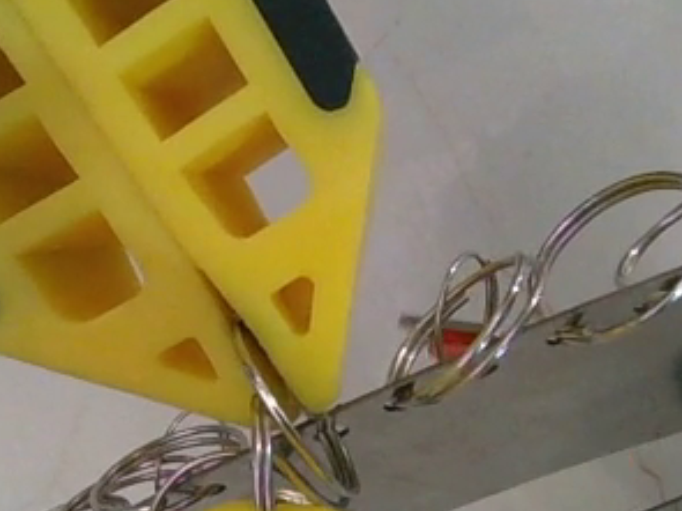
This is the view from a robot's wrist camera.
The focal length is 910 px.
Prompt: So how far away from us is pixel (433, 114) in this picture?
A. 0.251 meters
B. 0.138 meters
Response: A. 0.251 meters

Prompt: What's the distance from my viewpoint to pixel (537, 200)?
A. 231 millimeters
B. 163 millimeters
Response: A. 231 millimeters

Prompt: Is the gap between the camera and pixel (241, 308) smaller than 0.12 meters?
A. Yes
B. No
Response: A. Yes

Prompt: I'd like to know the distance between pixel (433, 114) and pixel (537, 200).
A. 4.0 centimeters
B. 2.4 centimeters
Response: A. 4.0 centimeters

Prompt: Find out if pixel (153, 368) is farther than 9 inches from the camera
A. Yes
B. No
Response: B. No

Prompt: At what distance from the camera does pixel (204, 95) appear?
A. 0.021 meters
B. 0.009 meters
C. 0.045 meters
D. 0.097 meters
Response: D. 0.097 meters

